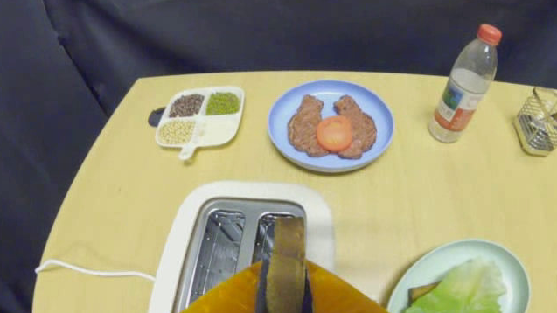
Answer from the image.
- For this image, is the tomato slice at 334,133 less than 100 centimetres away from the camera? Reply YES or NO.
= YES.
- For this image, is the surface at 284,236 less than 10 centimetres away from the camera? Reply YES or NO.
= NO.
- For this image, is the surface at 326,75 less than 31 centimetres away from the camera? Reply YES or NO.
= NO.
- For this image, is the surface at 197,38 less than 100 centimetres away from the camera? Reply YES or NO.
= YES.
- For this image, is the table at 421,188 less than 20 centimetres away from the camera? Reply YES or NO.
= NO.
- For this image, is the surface at 129,66 less than 40 centimetres away from the camera? Reply YES or NO.
= NO.
- Could you estimate how far the surface at 402,147 is from the camera (cm)? Just the number.
= 42.5
